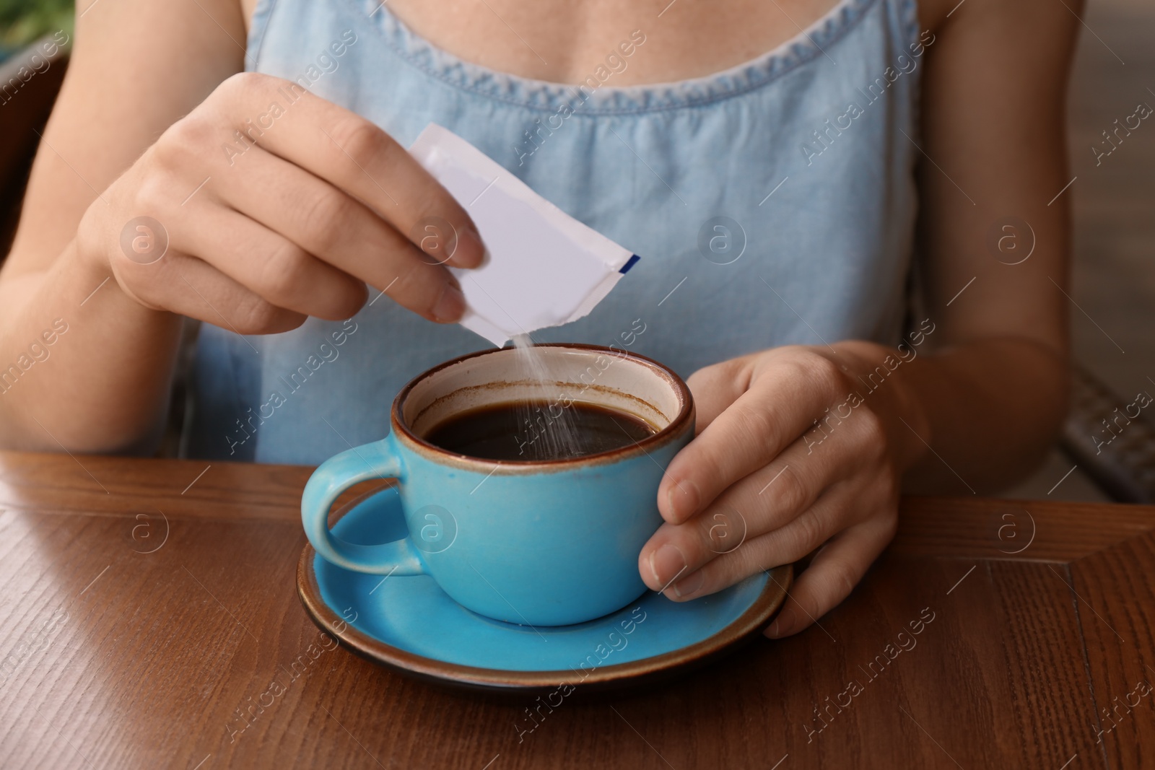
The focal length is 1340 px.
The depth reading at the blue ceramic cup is 14.3 inches.
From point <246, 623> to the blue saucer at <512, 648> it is 3.4 inches.
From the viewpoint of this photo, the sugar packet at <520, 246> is 16.2 inches away.
